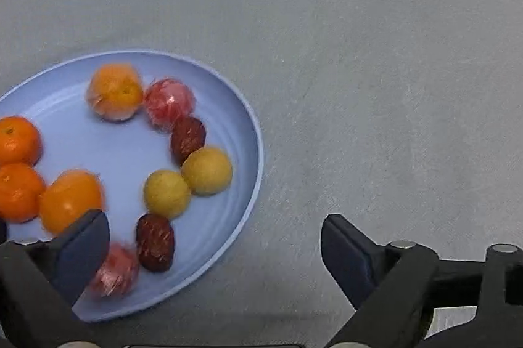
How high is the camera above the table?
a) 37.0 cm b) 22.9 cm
b
